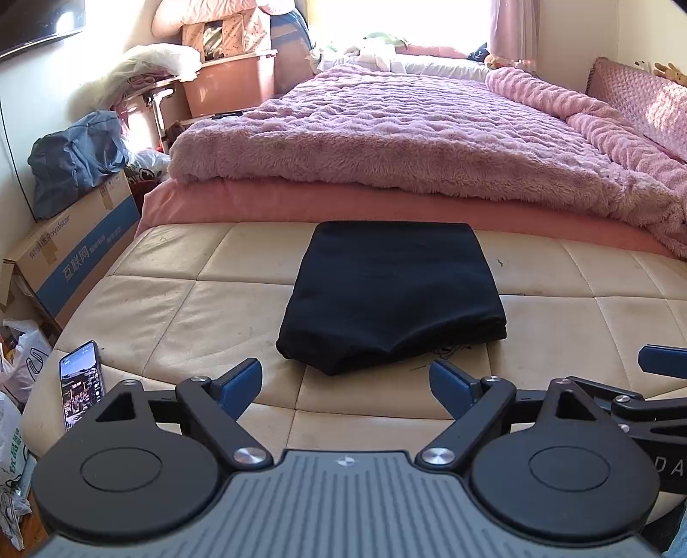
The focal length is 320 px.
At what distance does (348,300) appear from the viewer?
1.117 feet

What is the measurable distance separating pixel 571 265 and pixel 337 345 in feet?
1.31

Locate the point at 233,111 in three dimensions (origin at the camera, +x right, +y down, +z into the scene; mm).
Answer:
(-604, -957, 1484)

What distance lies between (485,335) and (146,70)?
5.112ft

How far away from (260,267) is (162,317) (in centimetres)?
15.7

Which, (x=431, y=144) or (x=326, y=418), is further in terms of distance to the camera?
(x=431, y=144)

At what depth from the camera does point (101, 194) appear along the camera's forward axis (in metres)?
0.95

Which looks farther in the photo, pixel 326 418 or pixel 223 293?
pixel 223 293

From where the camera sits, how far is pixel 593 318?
333 mm

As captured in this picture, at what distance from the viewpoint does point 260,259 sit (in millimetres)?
459

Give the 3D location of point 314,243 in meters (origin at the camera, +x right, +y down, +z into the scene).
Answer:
(-0.039, -0.059, 0.427)

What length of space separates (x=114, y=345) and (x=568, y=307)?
23.93 inches

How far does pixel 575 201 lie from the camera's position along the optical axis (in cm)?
49.1

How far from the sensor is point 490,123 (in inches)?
31.16

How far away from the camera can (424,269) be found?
0.37 m

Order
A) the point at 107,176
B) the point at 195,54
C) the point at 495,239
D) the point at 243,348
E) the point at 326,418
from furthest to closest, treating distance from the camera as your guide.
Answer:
the point at 195,54 > the point at 107,176 > the point at 495,239 > the point at 243,348 > the point at 326,418

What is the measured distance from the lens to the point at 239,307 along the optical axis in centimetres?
38.7

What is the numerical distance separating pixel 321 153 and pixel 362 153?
0.07m

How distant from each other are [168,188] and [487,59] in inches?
88.56

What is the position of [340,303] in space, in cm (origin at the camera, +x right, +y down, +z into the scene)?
(-0.3, 1.8, 33.8)

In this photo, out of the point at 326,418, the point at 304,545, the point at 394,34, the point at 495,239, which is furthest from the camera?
the point at 394,34

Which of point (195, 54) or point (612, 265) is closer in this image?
point (612, 265)

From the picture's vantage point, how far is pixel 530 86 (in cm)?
120.4
